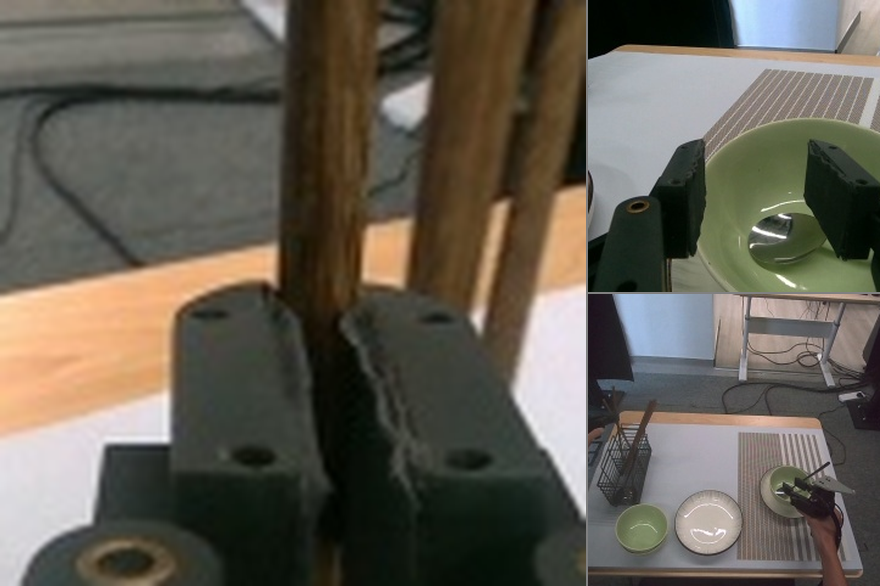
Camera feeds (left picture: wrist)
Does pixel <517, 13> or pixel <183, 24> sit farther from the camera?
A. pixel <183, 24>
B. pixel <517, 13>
A. pixel <183, 24>
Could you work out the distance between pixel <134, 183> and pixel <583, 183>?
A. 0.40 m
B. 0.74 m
B. 0.74 m
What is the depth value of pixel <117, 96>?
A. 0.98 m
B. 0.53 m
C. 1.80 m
C. 1.80 m
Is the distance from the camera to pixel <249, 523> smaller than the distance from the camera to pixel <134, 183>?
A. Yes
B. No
A. Yes
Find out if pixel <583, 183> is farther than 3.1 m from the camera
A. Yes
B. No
B. No
